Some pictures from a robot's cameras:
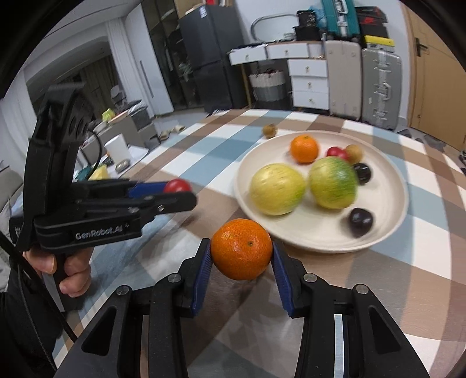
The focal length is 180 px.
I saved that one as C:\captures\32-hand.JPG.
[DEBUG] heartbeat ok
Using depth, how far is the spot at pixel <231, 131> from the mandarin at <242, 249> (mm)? 317 mm.
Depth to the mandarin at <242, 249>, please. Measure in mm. 101 mm.
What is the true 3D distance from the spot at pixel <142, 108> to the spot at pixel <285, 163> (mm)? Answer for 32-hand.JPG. 1765 mm.
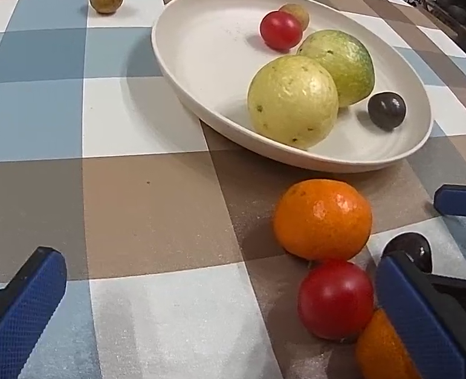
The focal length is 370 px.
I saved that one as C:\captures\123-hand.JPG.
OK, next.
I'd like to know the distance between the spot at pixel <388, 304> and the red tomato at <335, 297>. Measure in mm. 26 mm.
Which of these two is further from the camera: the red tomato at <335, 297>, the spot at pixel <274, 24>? The spot at pixel <274, 24>.
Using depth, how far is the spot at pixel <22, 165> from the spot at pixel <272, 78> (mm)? 130 mm.
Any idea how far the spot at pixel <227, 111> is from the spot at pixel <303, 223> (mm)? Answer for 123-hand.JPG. 98 mm.
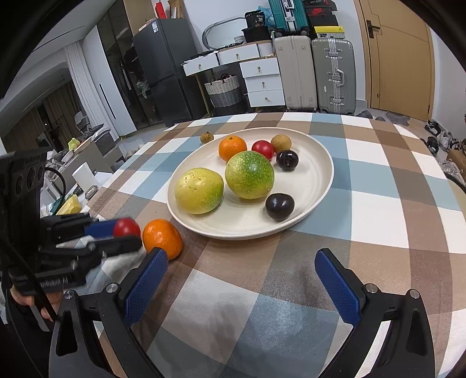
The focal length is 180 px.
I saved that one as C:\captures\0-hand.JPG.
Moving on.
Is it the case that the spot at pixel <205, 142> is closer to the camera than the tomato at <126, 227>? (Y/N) N.
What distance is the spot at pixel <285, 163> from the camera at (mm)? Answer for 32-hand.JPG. 232 mm.
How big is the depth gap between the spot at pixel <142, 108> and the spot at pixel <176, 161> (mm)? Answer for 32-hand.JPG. 1060 mm.
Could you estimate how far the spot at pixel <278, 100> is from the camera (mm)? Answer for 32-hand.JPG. 1532 mm.
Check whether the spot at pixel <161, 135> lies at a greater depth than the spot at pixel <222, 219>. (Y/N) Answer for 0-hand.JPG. Y.
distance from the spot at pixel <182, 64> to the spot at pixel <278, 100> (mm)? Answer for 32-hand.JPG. 1436 mm.
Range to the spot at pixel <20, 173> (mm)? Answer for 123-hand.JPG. 159 mm.
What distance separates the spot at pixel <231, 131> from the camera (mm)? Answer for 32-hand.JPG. 363 mm.
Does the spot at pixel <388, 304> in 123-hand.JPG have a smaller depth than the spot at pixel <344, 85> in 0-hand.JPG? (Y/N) Y.
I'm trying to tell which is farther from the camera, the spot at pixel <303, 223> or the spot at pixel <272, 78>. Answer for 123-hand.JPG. The spot at pixel <272, 78>.
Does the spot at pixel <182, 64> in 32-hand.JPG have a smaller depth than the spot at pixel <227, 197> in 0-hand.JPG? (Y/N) N.
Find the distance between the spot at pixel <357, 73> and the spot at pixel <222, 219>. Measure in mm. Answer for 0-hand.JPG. 2075 mm.
